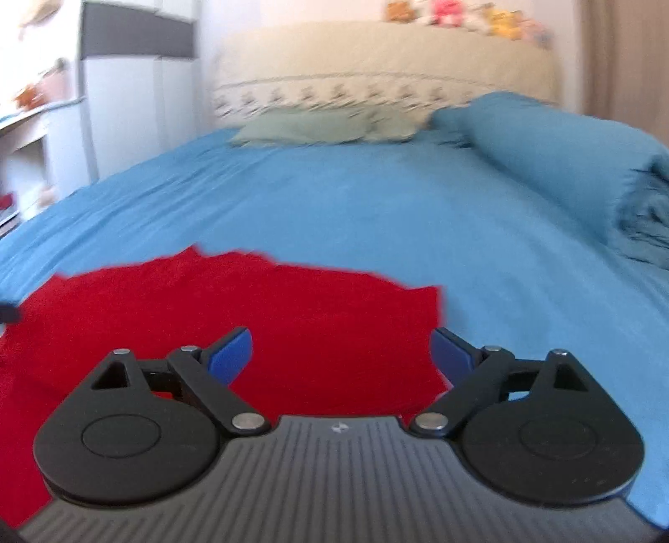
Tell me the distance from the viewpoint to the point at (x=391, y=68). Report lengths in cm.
119.8
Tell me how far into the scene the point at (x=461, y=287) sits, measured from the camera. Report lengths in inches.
10.4
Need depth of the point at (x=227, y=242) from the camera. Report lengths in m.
0.352
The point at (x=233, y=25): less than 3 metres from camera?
Yes
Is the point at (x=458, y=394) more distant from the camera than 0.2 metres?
No
